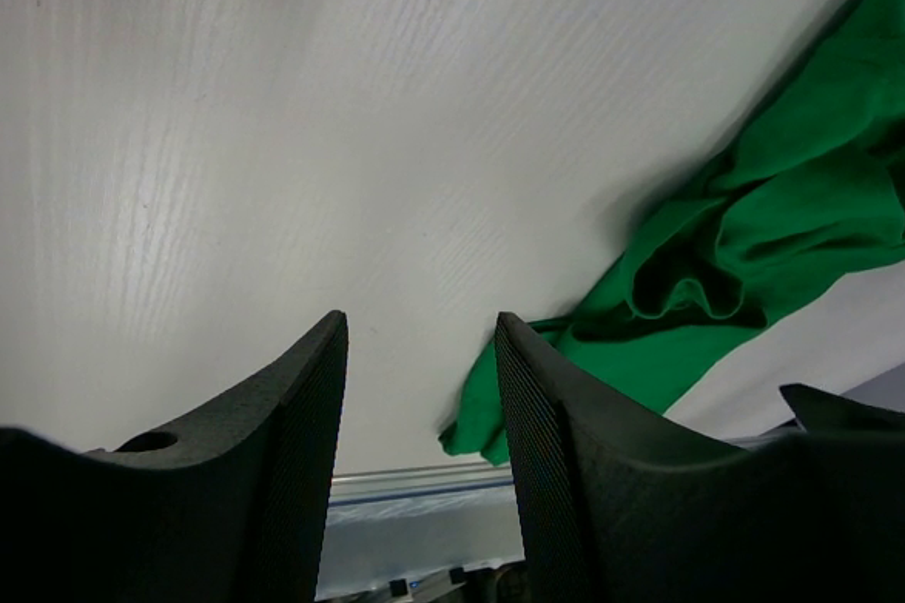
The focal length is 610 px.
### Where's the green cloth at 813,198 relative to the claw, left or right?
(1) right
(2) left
1

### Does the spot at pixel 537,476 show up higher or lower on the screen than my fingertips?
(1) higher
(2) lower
2

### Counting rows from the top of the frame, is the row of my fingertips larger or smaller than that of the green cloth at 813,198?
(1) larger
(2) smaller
1

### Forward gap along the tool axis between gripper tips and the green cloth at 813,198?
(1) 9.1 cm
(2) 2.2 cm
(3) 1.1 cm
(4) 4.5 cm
1

